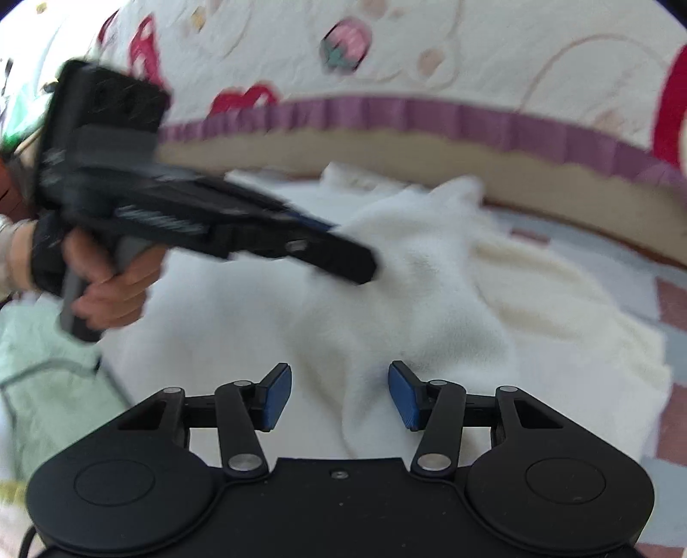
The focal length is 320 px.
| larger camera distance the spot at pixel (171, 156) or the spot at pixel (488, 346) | the spot at pixel (171, 156) |
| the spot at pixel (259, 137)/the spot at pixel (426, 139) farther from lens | the spot at pixel (259, 137) |
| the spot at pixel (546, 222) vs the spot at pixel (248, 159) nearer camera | the spot at pixel (546, 222) |
